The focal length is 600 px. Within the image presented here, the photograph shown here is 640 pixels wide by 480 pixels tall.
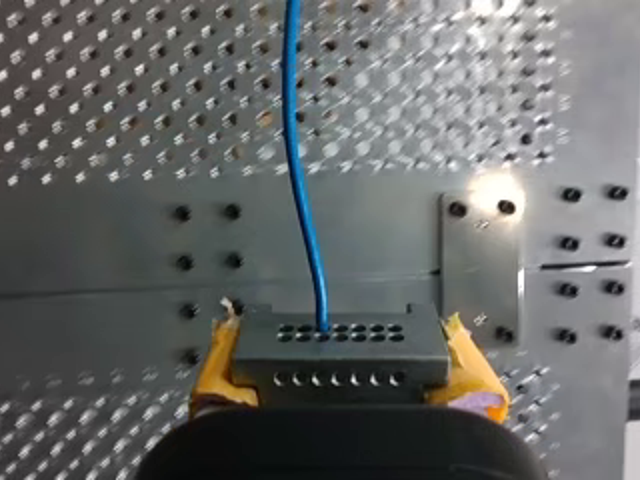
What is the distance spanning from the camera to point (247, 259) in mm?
375

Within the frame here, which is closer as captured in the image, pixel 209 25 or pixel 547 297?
pixel 209 25

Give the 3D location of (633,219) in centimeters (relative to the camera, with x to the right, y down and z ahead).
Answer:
(19.7, -1.3, 37.9)

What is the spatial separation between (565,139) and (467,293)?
4.42 inches

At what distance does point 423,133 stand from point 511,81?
0.200ft

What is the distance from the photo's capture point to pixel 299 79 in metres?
0.36

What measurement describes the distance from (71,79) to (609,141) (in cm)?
32.6

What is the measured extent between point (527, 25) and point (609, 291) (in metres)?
0.17

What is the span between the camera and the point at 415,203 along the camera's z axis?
37.4 centimetres

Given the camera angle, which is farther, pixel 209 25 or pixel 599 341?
pixel 599 341

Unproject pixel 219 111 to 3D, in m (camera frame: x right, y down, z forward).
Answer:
(-0.060, -0.077, 0.364)

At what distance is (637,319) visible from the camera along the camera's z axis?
0.43m

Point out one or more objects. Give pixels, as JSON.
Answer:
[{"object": "grey connector block", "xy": [339, 353]}, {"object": "blue cable", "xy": [299, 183]}]

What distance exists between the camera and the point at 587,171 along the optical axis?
37.5 cm

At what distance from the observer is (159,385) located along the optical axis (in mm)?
383

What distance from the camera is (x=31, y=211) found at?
36.8 centimetres

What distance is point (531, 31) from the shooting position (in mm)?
363
